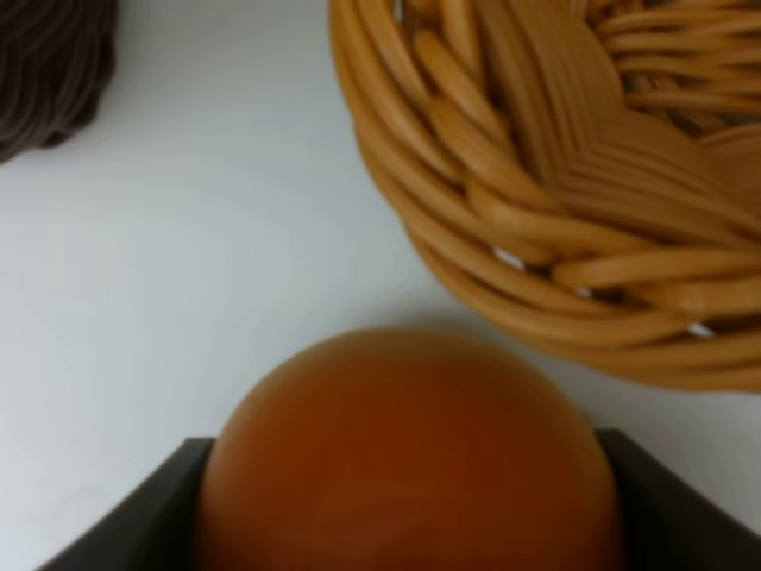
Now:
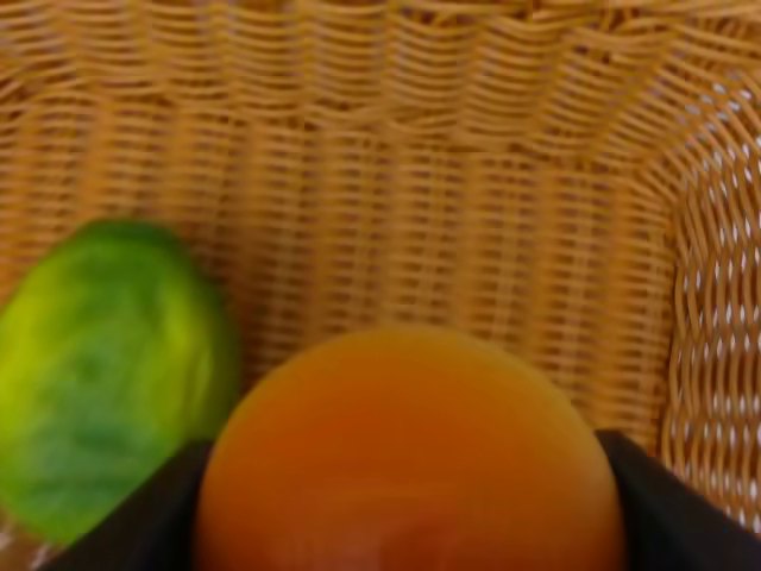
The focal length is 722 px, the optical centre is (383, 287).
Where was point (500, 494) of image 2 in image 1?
moved
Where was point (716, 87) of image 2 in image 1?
out of view
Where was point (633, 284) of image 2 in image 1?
out of view
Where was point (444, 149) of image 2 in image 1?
out of view
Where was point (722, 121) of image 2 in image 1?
out of view
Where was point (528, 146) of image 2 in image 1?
out of view
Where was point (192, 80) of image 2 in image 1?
out of view
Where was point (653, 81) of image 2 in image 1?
out of view
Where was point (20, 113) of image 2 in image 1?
out of view
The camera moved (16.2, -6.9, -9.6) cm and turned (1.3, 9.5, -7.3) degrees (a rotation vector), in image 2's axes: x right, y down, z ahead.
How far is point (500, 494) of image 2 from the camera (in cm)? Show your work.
Match in image 1: it moved, so can't triangulate
Estimated depth ≈ 9.8 cm
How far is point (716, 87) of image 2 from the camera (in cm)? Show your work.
Match in image 1: out of view, so can't triangulate
Estimated depth ≈ 22.1 cm
